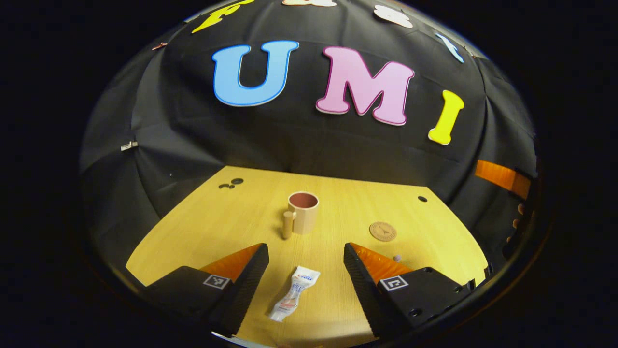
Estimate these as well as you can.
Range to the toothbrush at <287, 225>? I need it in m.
0.329 m
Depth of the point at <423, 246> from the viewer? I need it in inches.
13.2 in
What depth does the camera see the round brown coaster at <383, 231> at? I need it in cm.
40.5 cm
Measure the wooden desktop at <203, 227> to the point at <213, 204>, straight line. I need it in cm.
11.4 cm
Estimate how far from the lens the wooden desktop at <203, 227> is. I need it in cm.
34.1 cm
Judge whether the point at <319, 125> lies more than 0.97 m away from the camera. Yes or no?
no
